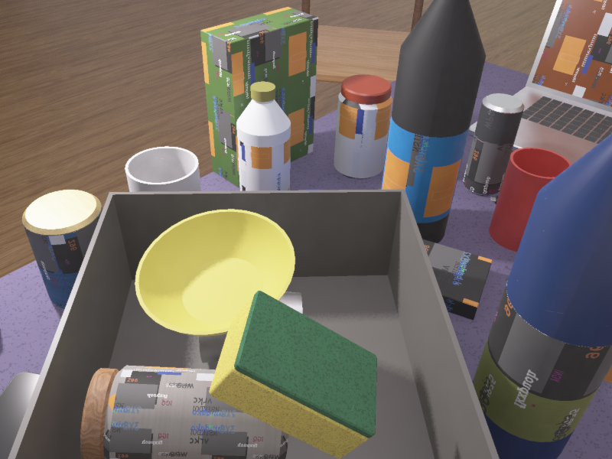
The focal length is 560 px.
### If I'm looking through this camera, how far away is the sponge @ (x=297, y=376)?
363 mm

### distance from the jar @ (x=362, y=125) to the sponge @ (x=297, y=376)?
463 mm

### Where along the depth axis is pixel (x=115, y=155), counting from the camera?
2122 mm

### Range to the jar @ (x=362, y=125)?
754 mm

### How far into the scene is the bowl @ (x=213, y=270), counting from the camera?
524 mm

### How far does the camera sit from pixel (x=521, y=357)?
407 mm

### What is the distance between the bowl @ (x=213, y=270) and pixel (x=115, y=155), measured point to point?
1749 mm

### For this photo, is pixel (x=307, y=289) or pixel (x=477, y=128) closer to the camera?
pixel (x=307, y=289)

